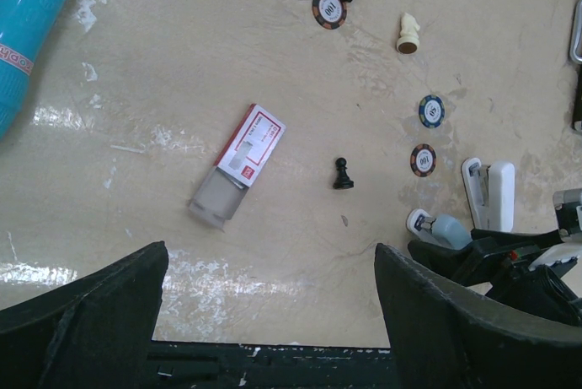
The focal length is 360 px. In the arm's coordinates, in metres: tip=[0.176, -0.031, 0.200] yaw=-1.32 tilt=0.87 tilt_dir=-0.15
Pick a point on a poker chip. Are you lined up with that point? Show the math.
Poker chip: at (328, 5)
Where the gripper would land if lowered straight down: (189, 204)
Error right in the image ≈ 0.138 m
Error up in the image ≈ 0.196 m
Image right, in the arm's axes = (cos(yaw), sin(yaw)) = (cos(-1.32), sin(-1.32)) = (0.248, -0.969)
Image up, in the arm's axes = (-sin(yaw), cos(yaw)) = (0.969, 0.248)
Move = error right × image right + error up × image up = 0.138 × (0.248, -0.969) + 0.196 × (0.969, 0.248) = (0.224, -0.085) m
Goal = tip + move = (0.176, -0.031) + (0.224, -0.085) = (0.400, -0.116) m
Distance to move = √(0.224² + (-0.085)²) = 0.240 m
Lined up (within 0.02 m)? 0.240 ≥ 0.02, so no
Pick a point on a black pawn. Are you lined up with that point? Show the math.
Black pawn: at (343, 184)
Where the gripper would land if lowered straight down: (189, 204)
Error right in the image ≈ 0.153 m
Error up in the image ≈ 0.017 m
Image right, in the arm's axes = (cos(yaw), sin(yaw)) = (cos(-1.32), sin(-1.32)) = (0.248, -0.969)
Image up, in the arm's axes = (-sin(yaw), cos(yaw)) = (0.969, 0.248)
Move = error right × image right + error up × image up = 0.153 × (0.248, -0.969) + 0.017 × (0.969, 0.248) = (0.054, -0.144) m
Goal = tip + move = (0.176, -0.031) + (0.054, -0.144) = (0.230, -0.175) m
Distance to move = √(0.054² + (-0.144)²) = 0.154 m
Lined up (within 0.02 m)? 0.154 ≥ 0.02, so no
